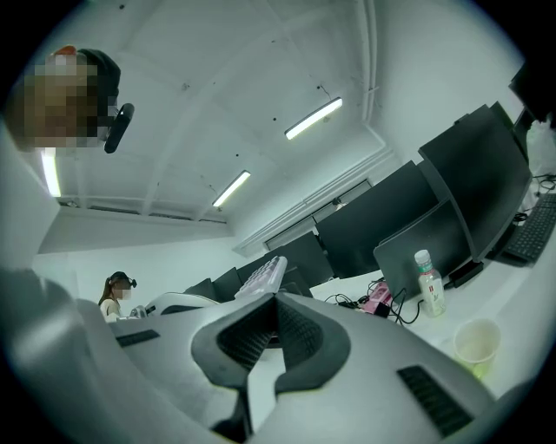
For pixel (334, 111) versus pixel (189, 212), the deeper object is pixel (189, 212).
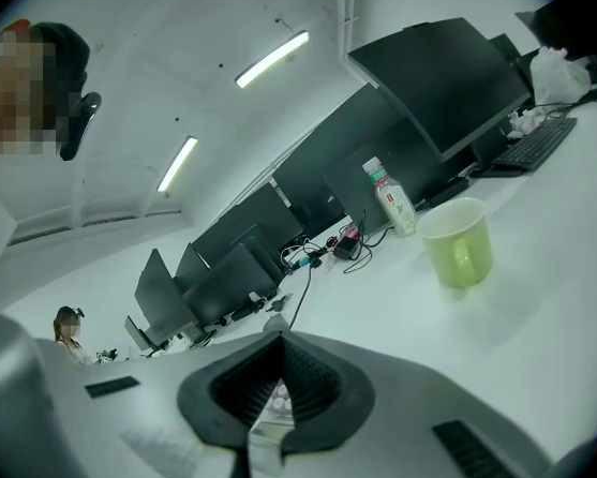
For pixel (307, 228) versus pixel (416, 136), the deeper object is pixel (307, 228).
